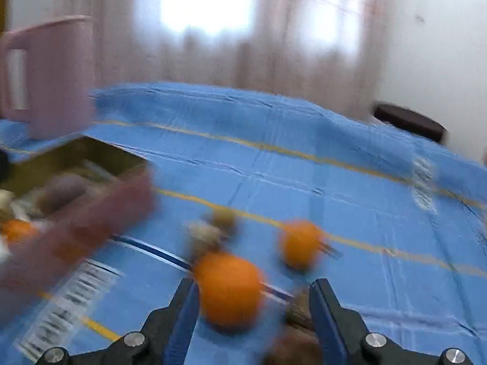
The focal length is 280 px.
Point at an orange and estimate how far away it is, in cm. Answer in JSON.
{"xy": [230, 282], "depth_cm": 15.9}
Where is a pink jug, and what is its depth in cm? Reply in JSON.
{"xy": [57, 82], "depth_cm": 34.5}
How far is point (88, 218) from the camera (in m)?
0.19
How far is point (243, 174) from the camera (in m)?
0.33
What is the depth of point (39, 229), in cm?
15.1
